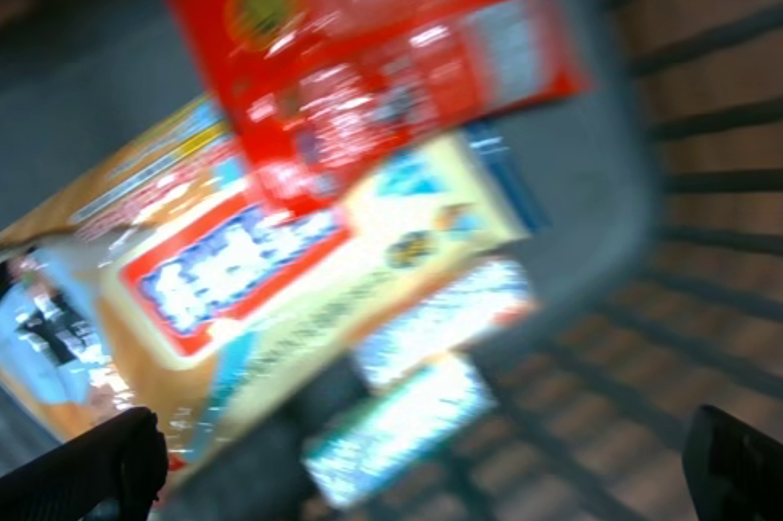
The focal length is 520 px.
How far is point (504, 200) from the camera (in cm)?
26.2
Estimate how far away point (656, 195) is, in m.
0.281
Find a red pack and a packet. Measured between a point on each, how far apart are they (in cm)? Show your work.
Red pack: at (362, 53), depth ≈ 20.5 cm
Packet: at (161, 298), depth ≈ 20.0 cm
Offset in the image plane ≈ 12.3 cm
Depth offset = 20.5 - 20.0 = 0.5 cm
Straight-line distance = sqrt(offset in the image plane^2 + depth offset^2) = sqrt(12.3^2 + 0.5^2) = 12.3 cm
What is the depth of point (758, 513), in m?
0.076
